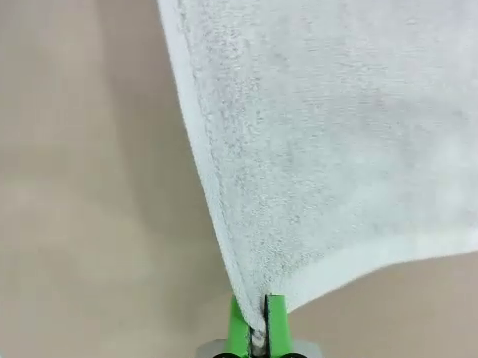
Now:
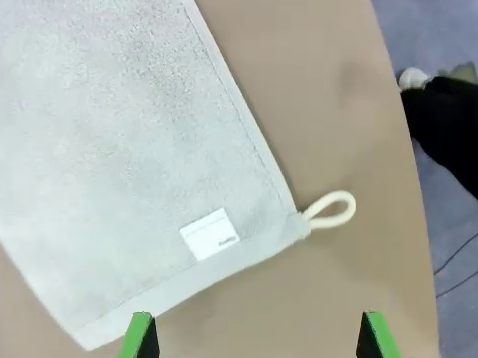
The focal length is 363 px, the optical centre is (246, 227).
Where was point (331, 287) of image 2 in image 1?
out of view
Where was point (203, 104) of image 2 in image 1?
out of view
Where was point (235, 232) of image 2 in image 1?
out of view
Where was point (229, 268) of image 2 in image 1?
out of view
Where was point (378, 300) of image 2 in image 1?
out of view
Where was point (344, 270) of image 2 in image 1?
out of view
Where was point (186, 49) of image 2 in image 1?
out of view
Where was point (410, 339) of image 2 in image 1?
out of view
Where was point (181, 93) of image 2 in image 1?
out of view
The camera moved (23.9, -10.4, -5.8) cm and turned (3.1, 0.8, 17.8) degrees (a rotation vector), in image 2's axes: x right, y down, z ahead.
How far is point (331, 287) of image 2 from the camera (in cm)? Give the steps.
Same point in image 1: out of view, so can't triangulate
Depth by eye: about 26.5 cm
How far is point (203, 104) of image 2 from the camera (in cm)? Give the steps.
Same point in image 1: out of view, so can't triangulate
Depth by eye: about 20.5 cm
